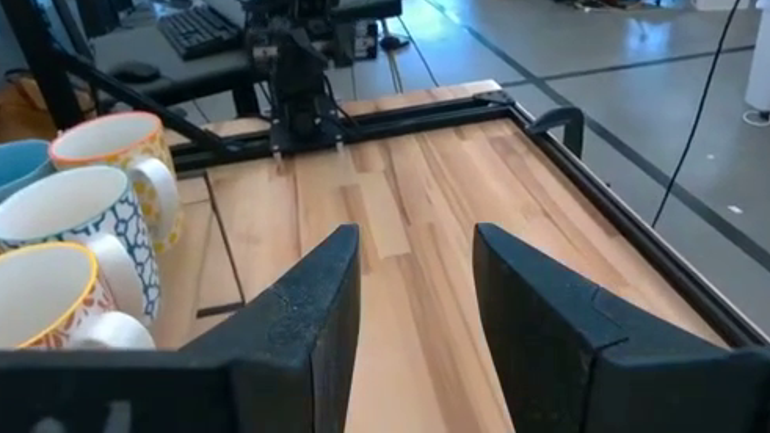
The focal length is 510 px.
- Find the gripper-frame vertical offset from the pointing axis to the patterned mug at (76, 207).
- Down by 88 mm
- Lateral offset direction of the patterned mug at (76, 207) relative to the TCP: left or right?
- Left
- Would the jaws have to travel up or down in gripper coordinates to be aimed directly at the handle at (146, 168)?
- Down
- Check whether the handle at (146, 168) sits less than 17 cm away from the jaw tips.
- No
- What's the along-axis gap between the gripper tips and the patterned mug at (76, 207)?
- 198 mm
